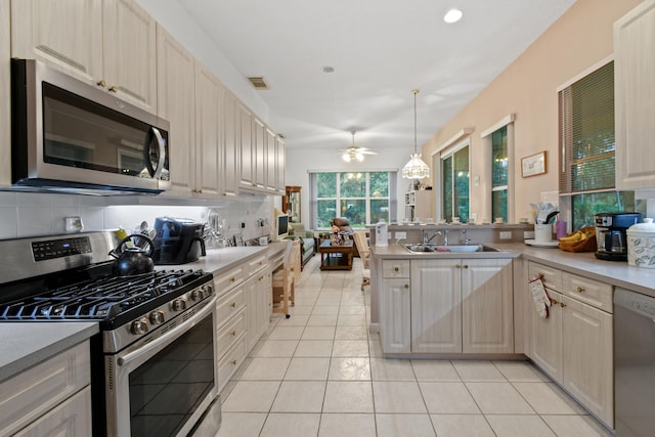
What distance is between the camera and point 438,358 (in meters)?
2.68

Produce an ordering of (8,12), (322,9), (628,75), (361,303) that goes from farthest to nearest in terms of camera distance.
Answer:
(361,303), (322,9), (628,75), (8,12)

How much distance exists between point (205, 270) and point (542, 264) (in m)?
2.26

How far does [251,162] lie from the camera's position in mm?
3387

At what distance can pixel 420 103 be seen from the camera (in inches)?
201

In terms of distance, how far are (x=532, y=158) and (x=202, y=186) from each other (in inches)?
126

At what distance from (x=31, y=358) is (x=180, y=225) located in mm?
1434

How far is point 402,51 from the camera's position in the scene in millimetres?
3443

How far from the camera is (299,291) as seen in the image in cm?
498

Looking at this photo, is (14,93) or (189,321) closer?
(14,93)

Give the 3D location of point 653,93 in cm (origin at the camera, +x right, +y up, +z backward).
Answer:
(168, 65, -169)

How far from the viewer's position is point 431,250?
308 cm

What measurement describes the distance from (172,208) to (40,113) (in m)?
1.56

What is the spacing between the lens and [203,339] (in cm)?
173

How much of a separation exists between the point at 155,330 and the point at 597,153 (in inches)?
126

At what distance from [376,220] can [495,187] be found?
4491mm

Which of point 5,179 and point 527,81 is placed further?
point 527,81

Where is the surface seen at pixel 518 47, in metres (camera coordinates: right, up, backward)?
(1.98, 1.77, -3.39)

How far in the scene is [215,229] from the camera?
314 centimetres

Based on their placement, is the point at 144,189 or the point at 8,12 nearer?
the point at 8,12

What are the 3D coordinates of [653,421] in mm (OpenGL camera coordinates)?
(1400, -870, -1406)

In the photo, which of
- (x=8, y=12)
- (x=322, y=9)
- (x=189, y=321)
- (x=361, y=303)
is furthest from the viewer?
(x=361, y=303)

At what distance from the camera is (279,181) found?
4.47m
